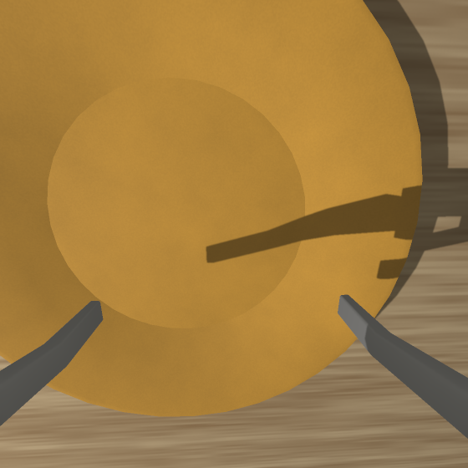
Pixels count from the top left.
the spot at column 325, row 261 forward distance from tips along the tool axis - 2.9 cm
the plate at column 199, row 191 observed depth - 12.1 cm
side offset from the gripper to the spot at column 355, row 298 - 7.1 cm right
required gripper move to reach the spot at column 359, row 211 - 6.8 cm right, then 3.6 cm up, then 2.5 cm forward
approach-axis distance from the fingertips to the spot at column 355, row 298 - 2.2 cm
